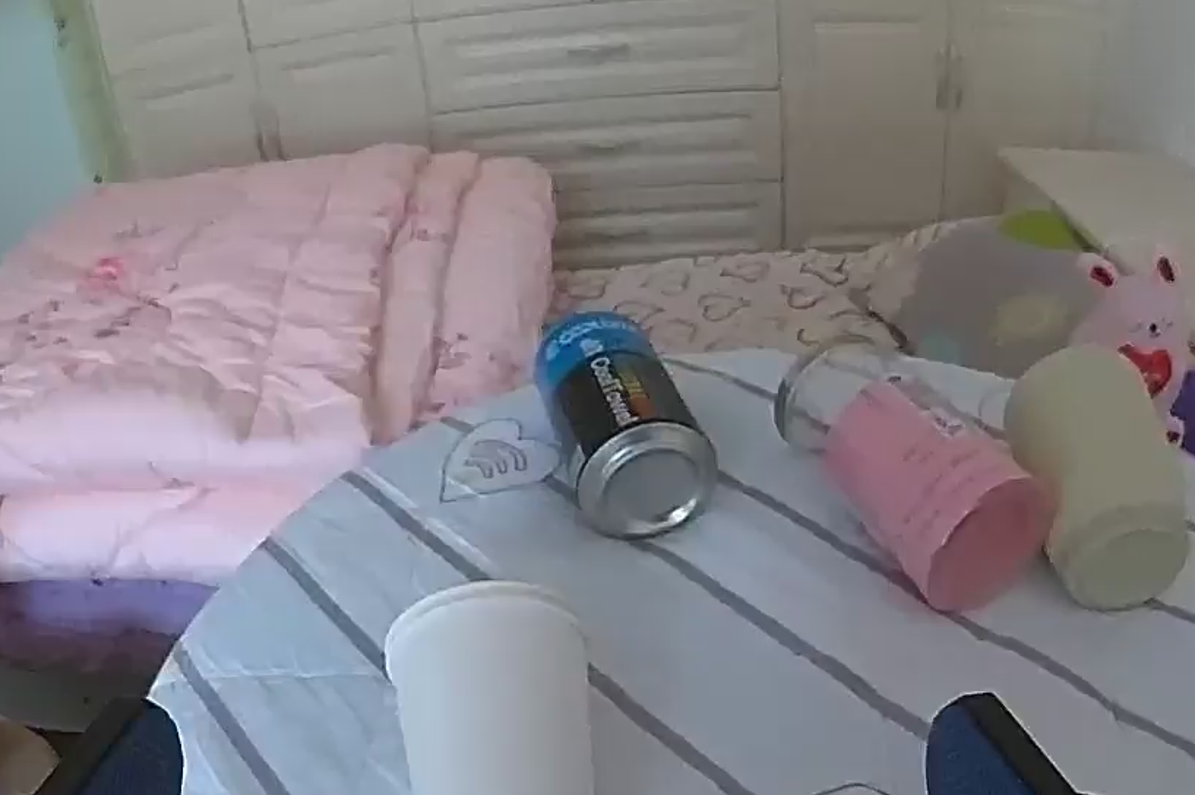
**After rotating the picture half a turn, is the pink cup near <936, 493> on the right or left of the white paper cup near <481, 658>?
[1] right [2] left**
[2] left

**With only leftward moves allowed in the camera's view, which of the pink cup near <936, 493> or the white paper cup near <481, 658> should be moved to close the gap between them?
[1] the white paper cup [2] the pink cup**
[2] the pink cup

